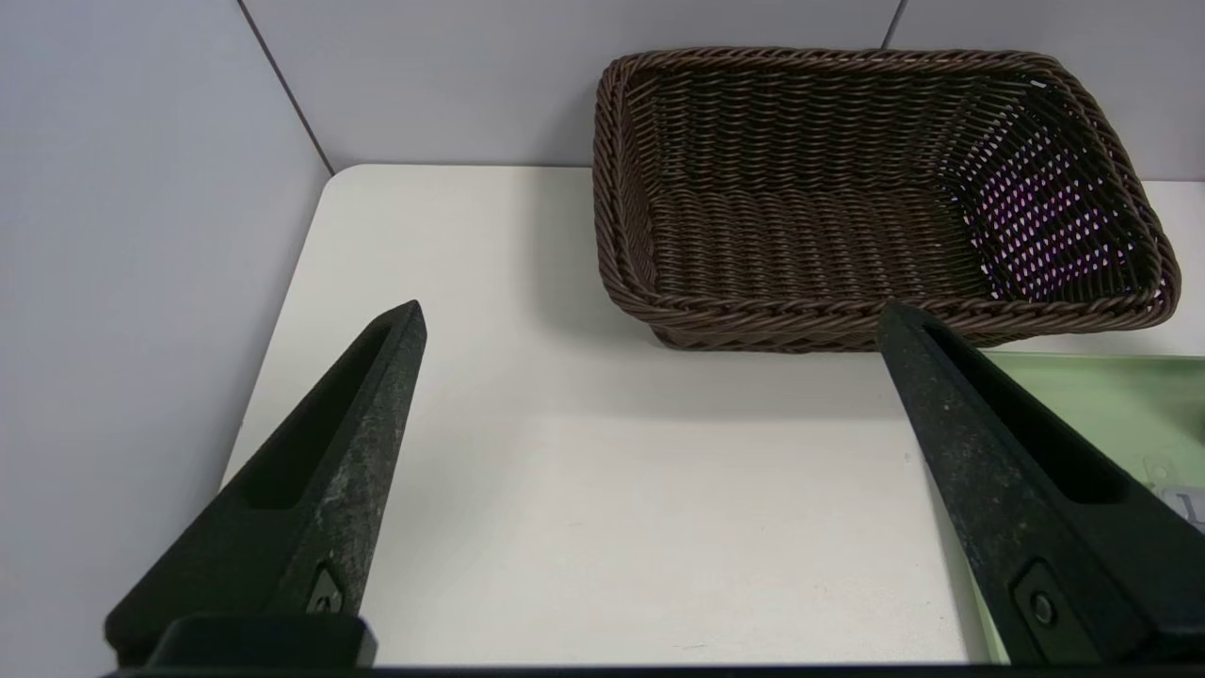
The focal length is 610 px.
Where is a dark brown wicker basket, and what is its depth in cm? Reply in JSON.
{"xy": [847, 312], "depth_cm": 29.9}
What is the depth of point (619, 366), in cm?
39.4
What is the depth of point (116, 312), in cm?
29.4
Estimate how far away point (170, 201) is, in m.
0.326
